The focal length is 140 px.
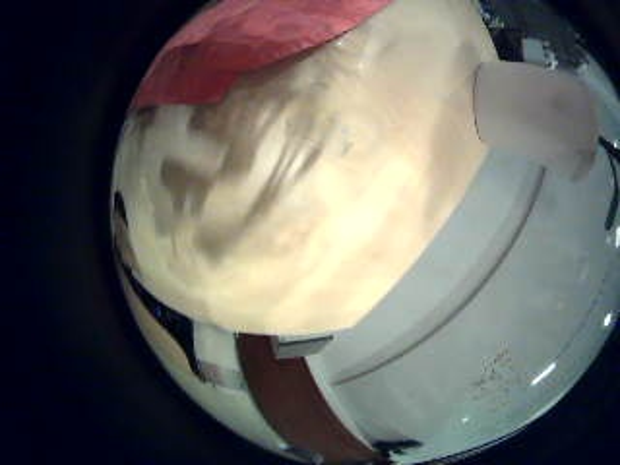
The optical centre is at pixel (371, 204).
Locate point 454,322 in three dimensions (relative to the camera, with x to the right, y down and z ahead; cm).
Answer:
(37.5, 53.5, 48.3)

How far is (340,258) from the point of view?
17.6 centimetres

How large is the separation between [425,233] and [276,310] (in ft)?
0.932

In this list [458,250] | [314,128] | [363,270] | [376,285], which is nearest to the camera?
[314,128]

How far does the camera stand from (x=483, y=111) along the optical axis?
16.5 centimetres

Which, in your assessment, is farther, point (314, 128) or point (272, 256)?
point (272, 256)

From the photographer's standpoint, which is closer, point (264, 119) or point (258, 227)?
point (264, 119)

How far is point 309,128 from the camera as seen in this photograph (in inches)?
3.78

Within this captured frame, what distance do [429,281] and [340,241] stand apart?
0.664m

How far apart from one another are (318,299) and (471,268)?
0.646m

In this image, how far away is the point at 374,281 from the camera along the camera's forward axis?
25.0 cm

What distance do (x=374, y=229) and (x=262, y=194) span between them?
0.130 meters

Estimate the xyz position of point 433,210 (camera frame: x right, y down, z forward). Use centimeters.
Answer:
(10.4, 0.9, 23.6)

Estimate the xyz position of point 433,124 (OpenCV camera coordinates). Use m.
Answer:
(0.074, -0.096, 0.153)

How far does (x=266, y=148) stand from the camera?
0.283 feet

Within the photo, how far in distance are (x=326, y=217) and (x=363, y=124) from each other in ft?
0.305

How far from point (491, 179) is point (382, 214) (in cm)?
71.7

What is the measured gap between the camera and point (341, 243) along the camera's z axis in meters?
0.165

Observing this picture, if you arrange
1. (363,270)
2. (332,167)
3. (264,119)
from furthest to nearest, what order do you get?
(363,270) > (332,167) > (264,119)

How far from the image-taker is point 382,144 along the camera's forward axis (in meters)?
0.134

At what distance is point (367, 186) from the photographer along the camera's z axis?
0.483 feet

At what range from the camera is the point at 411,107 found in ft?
0.424

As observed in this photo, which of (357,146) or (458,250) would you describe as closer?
(357,146)
